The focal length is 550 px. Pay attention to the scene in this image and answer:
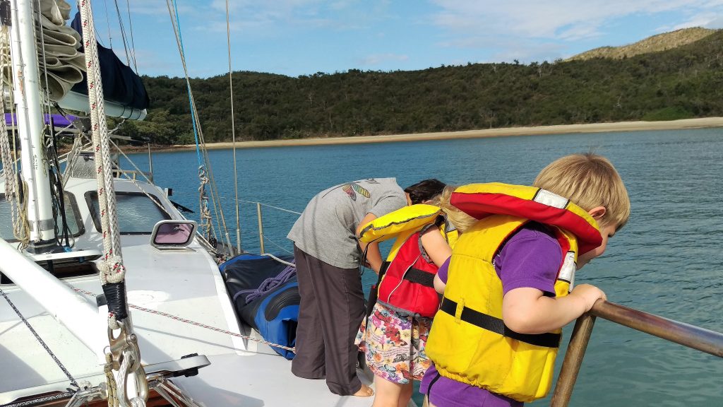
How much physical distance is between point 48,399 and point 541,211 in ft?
6.48

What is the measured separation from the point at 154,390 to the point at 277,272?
2150 mm

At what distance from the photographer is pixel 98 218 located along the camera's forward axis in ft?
17.4

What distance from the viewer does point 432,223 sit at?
2.21 meters

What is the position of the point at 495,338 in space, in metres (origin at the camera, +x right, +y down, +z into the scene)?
(0.35, 0.36, 1.46)

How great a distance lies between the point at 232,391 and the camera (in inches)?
114

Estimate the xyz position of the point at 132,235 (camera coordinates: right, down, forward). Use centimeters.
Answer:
(-228, 32, 552)

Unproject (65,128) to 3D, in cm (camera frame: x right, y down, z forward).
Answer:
(-252, -64, 470)

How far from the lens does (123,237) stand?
542 centimetres

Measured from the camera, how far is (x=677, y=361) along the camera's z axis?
5.80 metres

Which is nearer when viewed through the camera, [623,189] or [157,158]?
[623,189]

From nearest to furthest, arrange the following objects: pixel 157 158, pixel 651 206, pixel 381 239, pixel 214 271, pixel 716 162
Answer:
pixel 381 239, pixel 214 271, pixel 651 206, pixel 716 162, pixel 157 158

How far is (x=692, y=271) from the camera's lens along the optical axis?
9.32m

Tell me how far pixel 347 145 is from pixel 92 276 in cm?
6553

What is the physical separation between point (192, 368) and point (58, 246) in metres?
2.10

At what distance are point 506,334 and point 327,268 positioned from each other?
1519mm

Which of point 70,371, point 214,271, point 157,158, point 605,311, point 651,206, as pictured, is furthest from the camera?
point 157,158

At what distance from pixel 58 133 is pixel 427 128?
75.8 metres

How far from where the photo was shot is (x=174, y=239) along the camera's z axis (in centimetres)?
502

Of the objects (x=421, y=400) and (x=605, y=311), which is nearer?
(x=605, y=311)

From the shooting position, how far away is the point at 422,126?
7925cm

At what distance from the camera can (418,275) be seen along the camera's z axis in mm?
2254

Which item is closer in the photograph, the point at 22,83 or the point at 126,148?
the point at 22,83
